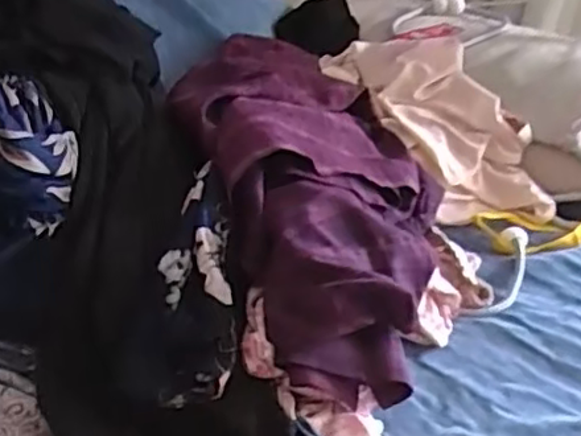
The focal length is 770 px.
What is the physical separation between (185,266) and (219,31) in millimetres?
462

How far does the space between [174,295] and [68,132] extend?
0.534 ft

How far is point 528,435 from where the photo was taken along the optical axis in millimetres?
595

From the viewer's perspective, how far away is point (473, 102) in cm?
93.1

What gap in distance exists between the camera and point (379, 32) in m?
1.09

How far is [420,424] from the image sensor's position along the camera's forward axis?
0.60 metres

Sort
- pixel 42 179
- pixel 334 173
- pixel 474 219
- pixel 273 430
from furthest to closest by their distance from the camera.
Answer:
pixel 474 219
pixel 334 173
pixel 42 179
pixel 273 430

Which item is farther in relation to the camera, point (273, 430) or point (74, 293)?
point (74, 293)

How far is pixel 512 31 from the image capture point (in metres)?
1.09

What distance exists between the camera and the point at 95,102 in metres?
0.62

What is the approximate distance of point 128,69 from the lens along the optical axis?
671 millimetres

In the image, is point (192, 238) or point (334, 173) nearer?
point (192, 238)

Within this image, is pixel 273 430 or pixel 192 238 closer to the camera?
pixel 273 430

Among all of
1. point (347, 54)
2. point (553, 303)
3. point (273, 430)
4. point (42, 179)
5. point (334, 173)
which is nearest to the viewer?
point (273, 430)

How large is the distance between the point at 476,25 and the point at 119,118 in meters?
0.65

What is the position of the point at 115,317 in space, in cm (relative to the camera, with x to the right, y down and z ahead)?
(-12.4, 7.1, 54.6)

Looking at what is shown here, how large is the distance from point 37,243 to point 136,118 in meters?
0.13

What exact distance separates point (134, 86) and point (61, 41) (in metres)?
0.07

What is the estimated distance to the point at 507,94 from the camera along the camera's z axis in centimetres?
95.7

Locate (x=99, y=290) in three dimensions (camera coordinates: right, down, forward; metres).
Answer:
(-0.140, 0.053, 0.562)

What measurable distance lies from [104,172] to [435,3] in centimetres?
69.1

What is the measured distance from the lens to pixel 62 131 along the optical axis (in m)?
0.60

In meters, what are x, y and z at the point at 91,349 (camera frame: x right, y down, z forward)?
(-0.141, 0.093, 0.546)
